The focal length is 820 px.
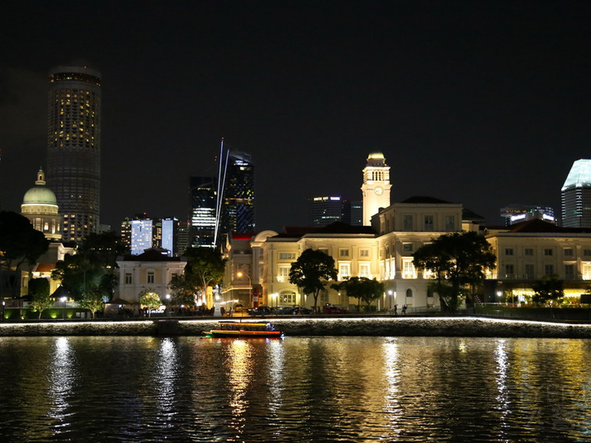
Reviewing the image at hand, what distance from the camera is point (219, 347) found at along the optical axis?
78.5 meters

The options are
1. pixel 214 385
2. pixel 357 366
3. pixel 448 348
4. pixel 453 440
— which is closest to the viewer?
pixel 453 440

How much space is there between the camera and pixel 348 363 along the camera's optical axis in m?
60.2

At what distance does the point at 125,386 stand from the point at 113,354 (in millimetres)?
21679

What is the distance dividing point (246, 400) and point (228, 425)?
709 centimetres

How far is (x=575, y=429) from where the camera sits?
114ft

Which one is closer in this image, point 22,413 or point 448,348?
point 22,413

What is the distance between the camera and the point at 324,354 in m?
68.3

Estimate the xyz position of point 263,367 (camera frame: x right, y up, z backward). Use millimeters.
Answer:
(-2255, -10443, -58315)

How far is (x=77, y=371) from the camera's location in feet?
183

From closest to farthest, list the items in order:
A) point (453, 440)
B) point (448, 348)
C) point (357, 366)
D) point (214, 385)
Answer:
point (453, 440)
point (214, 385)
point (357, 366)
point (448, 348)

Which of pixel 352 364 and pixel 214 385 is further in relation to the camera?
pixel 352 364

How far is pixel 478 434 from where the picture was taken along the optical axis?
33716 millimetres

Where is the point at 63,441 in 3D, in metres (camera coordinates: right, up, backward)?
(-9.16, -8.71, -32.17)

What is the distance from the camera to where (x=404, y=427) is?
34.8 meters

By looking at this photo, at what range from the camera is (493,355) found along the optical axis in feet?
220

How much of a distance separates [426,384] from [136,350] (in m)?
33.6

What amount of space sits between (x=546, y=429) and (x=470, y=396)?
9.12 meters

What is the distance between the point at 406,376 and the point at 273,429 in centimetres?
1900

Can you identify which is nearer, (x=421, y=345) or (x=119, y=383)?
(x=119, y=383)

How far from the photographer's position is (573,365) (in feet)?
192

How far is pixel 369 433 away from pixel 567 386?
18.8 meters

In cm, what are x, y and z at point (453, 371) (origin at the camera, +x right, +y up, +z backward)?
(1066, -1011, -5539)
